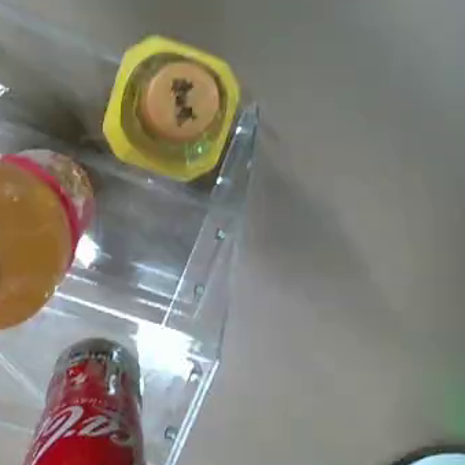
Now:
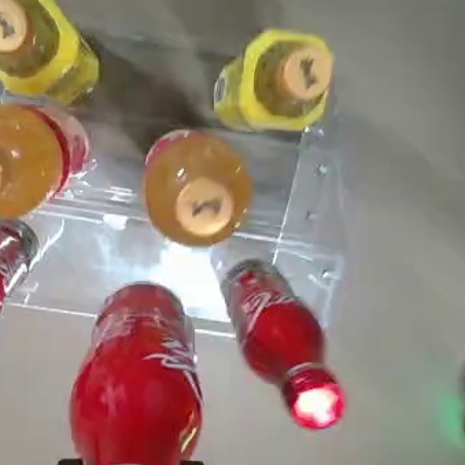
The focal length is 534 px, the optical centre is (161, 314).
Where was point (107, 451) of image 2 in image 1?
moved
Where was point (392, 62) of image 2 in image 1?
[332, 121]
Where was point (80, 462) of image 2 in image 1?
on the gripper
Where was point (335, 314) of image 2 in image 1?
[224, 403]
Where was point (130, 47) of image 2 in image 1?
[16, 33]
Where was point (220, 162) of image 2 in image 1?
[20, 209]
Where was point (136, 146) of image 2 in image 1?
hidden
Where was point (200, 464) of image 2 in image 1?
on the gripper
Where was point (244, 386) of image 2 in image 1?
out of view
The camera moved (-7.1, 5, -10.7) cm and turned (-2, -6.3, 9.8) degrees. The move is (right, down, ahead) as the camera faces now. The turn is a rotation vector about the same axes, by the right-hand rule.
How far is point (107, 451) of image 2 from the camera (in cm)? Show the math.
In image 1: it moved, so can't triangulate
Depth by eye ≈ 16.3 cm
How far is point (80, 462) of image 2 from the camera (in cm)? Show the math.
In image 1: it moves with the camera, so can't triangulate
Depth by eye ≈ 14.6 cm
